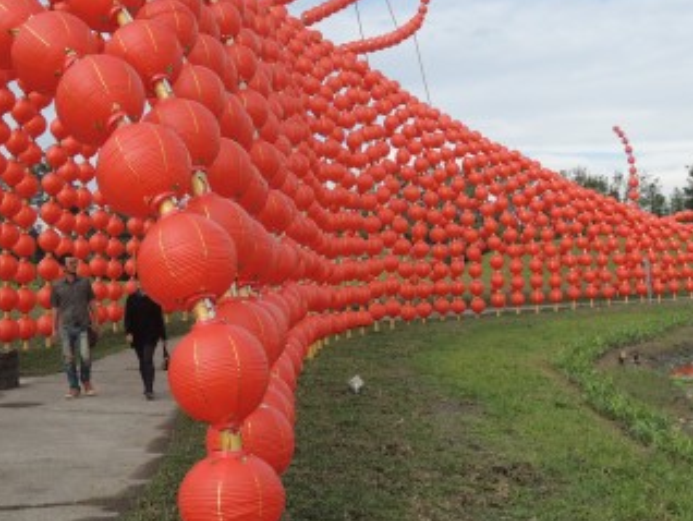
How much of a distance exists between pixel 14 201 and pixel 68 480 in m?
7.72

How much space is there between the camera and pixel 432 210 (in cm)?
1722

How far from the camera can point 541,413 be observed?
8.29 metres

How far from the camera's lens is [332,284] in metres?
12.3

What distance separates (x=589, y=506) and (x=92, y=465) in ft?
10.4

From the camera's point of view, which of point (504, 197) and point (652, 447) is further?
point (504, 197)

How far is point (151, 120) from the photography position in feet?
13.5

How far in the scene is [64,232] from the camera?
1428 centimetres

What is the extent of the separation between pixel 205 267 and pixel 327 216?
8611 mm

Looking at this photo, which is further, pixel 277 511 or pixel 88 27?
pixel 88 27

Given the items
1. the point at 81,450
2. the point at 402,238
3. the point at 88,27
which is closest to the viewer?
the point at 88,27

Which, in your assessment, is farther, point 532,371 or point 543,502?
point 532,371

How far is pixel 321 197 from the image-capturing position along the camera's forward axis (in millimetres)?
12206

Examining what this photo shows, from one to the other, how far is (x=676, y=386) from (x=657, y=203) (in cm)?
5809

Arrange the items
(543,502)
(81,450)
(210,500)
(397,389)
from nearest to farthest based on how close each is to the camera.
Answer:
(210,500) → (543,502) → (81,450) → (397,389)

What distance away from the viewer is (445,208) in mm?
17387

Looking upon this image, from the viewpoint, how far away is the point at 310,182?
1109cm

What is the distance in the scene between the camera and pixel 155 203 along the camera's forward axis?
3.79 meters

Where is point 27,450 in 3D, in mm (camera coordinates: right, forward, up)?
(-2329, 6539, -1386)

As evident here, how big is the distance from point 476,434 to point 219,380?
4113mm

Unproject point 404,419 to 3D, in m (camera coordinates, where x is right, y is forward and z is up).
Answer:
(0.47, 7.86, -1.34)

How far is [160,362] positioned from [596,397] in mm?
5539

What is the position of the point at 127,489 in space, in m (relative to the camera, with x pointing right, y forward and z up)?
(-1.33, 5.49, -1.38)
